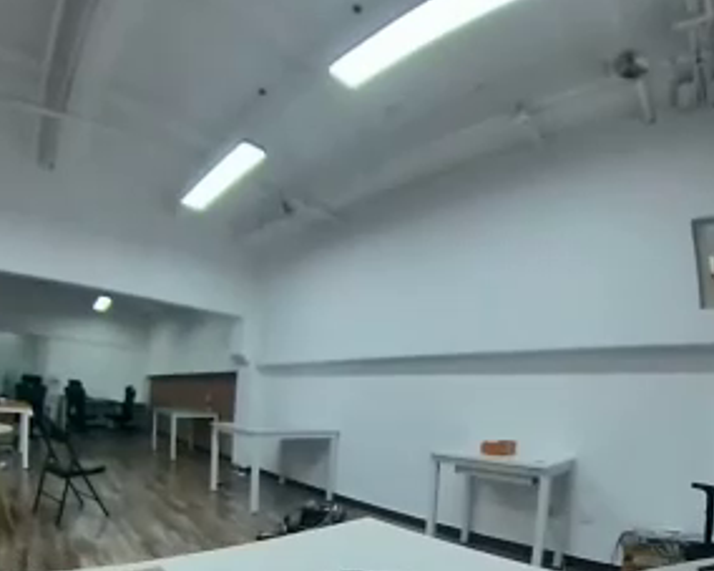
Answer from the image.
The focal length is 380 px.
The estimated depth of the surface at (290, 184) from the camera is 4.14 metres.
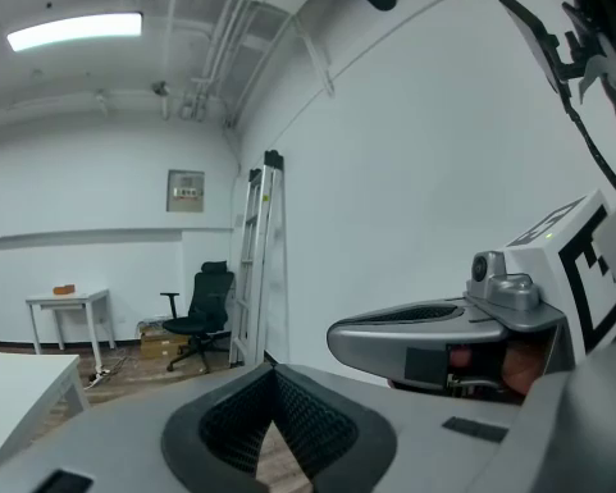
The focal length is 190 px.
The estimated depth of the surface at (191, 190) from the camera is 2.17 metres.
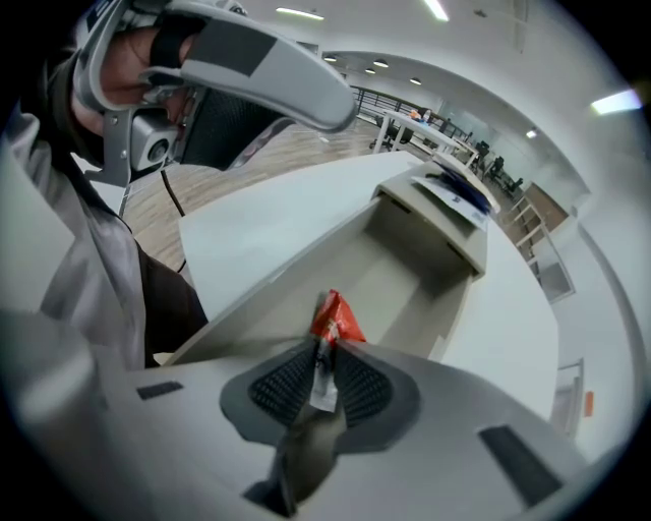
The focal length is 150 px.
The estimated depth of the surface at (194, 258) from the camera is 0.13 metres.
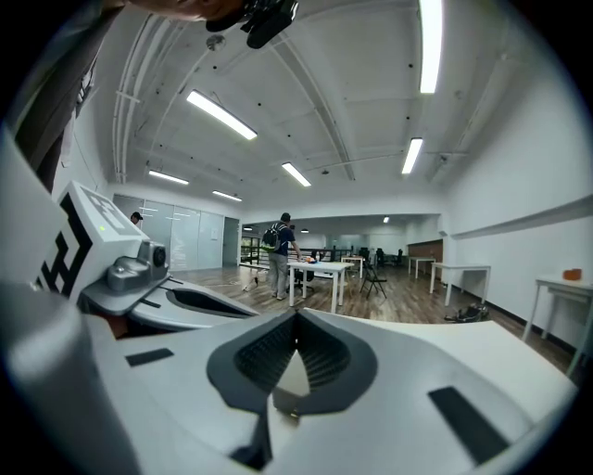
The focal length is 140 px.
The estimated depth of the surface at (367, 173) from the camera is 3.88 metres.
